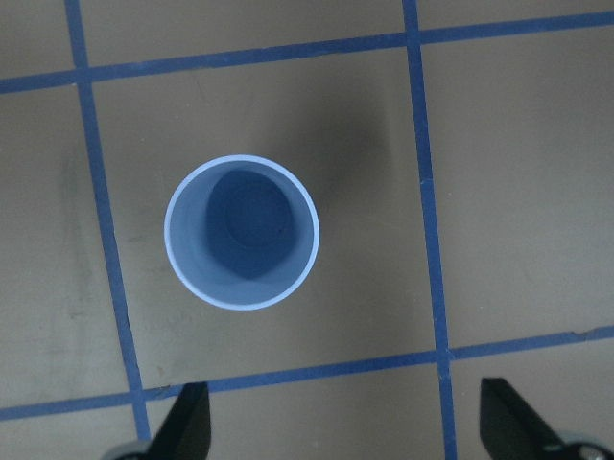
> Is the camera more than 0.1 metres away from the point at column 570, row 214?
Yes.
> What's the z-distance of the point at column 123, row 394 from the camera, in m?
0.337
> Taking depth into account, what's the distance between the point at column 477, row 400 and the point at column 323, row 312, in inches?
5.5
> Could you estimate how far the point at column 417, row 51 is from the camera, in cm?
31.9
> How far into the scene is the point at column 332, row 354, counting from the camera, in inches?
13.4
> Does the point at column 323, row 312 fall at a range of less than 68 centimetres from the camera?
Yes.
